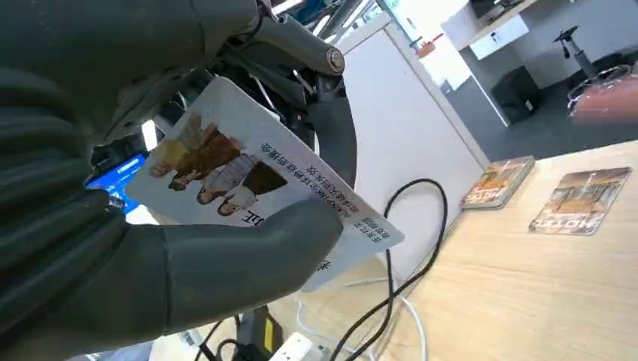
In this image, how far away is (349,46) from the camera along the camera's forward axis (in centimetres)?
38.0
